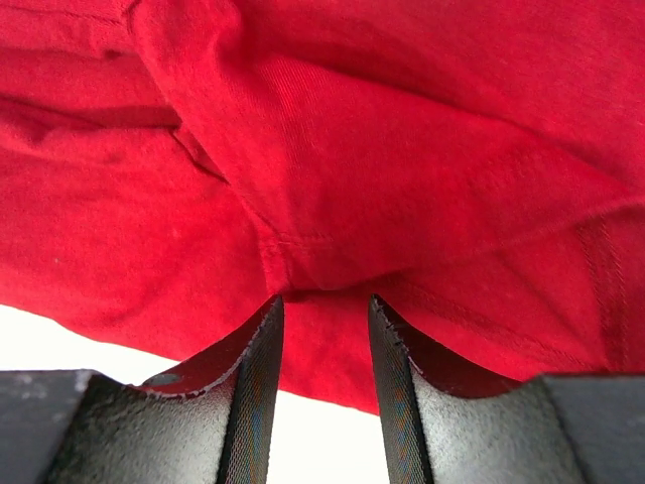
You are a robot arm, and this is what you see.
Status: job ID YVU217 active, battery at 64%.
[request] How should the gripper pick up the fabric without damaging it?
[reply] Pinch a raised fold gently and lift slowly so the cloth doesn't snag or stretch.
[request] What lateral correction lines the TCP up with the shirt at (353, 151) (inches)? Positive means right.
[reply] 0.3
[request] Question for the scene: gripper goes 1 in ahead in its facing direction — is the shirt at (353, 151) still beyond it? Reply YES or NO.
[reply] NO
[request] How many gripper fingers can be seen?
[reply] There are two gripper fingers in view.
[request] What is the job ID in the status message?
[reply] YVU217
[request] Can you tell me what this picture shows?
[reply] A crumpled piece of red fabric, possibly a garment, lies on a white surface with two dark gripper fingers reaching in from the bottom.
